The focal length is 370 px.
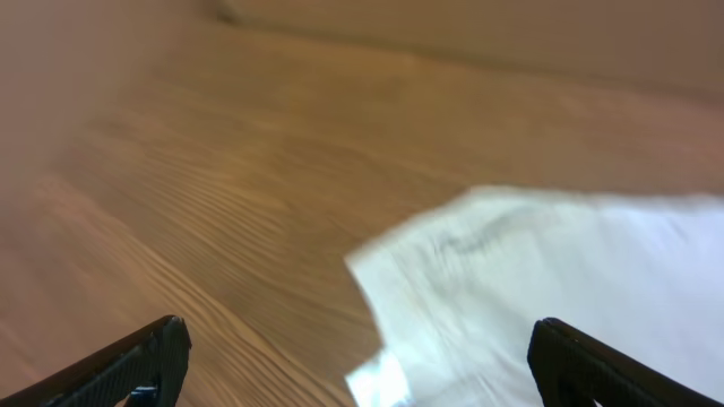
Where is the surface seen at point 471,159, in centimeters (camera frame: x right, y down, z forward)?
(11.1, -4.2, 36.3)

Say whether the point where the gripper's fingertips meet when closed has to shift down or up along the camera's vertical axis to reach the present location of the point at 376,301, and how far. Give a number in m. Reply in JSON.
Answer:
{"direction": "down", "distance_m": 0.051}

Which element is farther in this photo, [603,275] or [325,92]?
[325,92]

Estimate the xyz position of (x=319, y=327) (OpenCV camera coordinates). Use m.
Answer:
(-0.034, 0.110, 0.321)

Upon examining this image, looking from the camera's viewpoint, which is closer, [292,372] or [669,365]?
[669,365]

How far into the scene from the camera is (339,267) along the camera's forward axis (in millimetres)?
345

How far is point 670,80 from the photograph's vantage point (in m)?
0.330

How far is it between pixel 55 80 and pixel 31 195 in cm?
19.1

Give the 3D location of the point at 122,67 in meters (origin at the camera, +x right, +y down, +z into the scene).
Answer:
(-0.427, -0.244, 0.658)

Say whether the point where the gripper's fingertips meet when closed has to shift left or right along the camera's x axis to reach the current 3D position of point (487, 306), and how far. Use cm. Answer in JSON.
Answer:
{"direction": "right", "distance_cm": 10.1}

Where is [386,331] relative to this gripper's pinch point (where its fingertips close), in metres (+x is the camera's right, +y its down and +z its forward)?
(0.023, 0.072, 0.207)

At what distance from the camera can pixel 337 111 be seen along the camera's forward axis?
18.02 inches

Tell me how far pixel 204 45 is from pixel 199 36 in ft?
0.134

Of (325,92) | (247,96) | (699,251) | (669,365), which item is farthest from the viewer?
(247,96)

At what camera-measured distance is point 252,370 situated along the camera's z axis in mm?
319

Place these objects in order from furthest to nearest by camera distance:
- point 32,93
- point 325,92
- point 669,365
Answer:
point 32,93, point 325,92, point 669,365

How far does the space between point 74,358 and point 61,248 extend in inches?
6.82

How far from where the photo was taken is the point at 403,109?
16.76 inches

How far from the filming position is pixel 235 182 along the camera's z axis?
0.446 meters

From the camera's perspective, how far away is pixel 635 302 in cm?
26.0

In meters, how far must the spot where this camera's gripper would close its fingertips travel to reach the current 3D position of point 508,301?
0.228

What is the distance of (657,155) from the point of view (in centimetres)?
30.9

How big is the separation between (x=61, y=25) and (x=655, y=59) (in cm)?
79.0

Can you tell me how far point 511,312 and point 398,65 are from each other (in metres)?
0.327

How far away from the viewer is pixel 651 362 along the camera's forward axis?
0.788 ft
